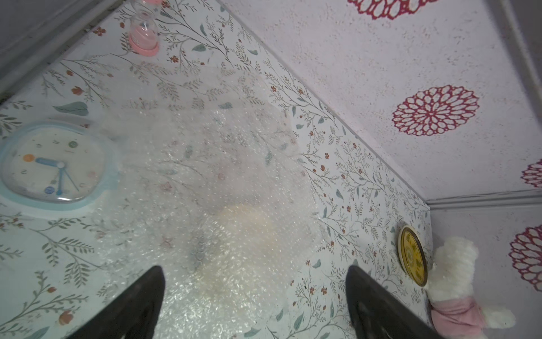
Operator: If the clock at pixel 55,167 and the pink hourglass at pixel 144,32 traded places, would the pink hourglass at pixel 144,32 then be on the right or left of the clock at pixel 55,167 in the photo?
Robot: left
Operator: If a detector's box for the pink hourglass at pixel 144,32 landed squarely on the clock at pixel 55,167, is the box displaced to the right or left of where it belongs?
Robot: left
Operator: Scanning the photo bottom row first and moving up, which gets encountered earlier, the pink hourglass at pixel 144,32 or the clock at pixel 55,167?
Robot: the clock
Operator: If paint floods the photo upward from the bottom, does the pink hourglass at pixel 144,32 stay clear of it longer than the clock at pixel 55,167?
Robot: yes
